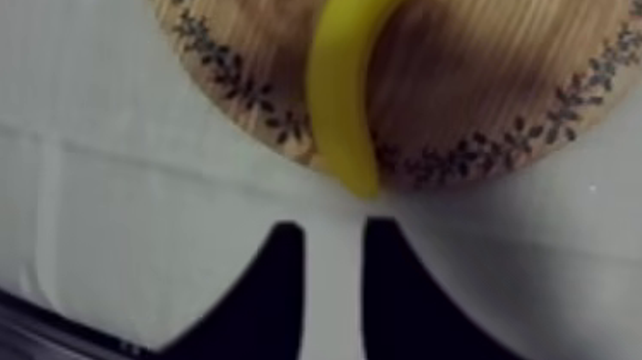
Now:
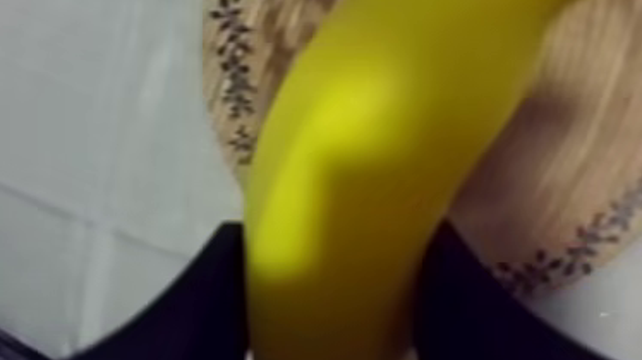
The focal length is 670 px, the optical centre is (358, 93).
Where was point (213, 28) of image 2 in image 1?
out of view
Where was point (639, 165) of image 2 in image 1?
[617, 19]
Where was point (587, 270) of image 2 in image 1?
[571, 136]
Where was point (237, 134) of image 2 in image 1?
[181, 19]
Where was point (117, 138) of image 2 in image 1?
[58, 42]
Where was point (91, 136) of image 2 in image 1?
[32, 44]
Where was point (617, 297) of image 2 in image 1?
[603, 169]
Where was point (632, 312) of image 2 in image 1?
[621, 185]
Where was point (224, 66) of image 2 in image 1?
out of view
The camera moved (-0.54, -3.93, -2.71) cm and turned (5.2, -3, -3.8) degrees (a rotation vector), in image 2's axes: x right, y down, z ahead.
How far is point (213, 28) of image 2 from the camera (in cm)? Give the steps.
In image 1: out of view, so can't triangulate
Estimated depth: about 40.9 cm
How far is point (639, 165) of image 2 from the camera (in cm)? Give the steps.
In image 1: (617, 19)
Lens distortion: too large to triangulate
Estimated depth: about 34.6 cm
